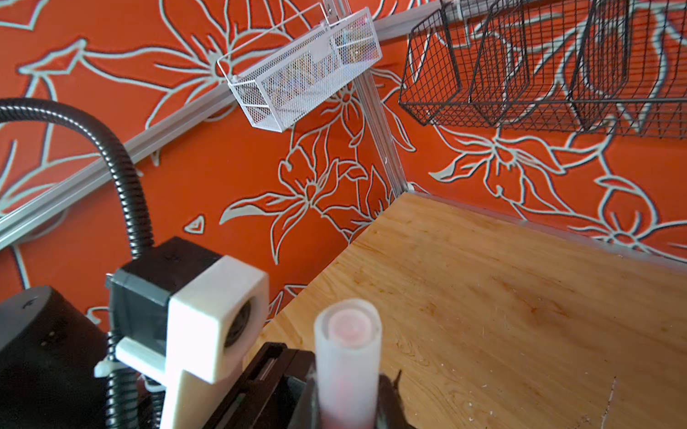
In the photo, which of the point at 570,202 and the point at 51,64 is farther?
the point at 570,202

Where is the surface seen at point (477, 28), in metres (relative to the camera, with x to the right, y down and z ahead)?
(0.210, -0.272, 0.478)

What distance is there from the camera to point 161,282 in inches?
3.87

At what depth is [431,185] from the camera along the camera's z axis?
80.6 centimetres

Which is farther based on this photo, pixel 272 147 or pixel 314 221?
pixel 314 221

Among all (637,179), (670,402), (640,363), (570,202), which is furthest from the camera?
(570,202)

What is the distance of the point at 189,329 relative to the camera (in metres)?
0.095

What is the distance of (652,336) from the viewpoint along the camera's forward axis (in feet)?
1.278

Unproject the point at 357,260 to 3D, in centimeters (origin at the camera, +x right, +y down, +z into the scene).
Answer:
(3.3, 10.3, 73.6)

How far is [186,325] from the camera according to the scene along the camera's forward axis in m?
0.095

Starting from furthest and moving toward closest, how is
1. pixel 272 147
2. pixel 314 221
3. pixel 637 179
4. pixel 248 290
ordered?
pixel 314 221
pixel 272 147
pixel 637 179
pixel 248 290

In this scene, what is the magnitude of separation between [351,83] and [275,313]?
1.848 feet

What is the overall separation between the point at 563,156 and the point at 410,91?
1.045 feet

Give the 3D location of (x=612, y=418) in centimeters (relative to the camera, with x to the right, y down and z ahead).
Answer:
(31.4, 22.3, 35.0)

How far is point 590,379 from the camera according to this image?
1.260 feet

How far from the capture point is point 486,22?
1.420ft

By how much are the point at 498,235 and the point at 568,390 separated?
285mm

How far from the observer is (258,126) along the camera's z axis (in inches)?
22.77

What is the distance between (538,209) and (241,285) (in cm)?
64.5

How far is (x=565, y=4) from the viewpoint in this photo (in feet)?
1.254

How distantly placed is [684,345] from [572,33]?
1.288ft

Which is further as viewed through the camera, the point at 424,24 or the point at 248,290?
the point at 424,24

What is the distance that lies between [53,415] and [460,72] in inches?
24.17
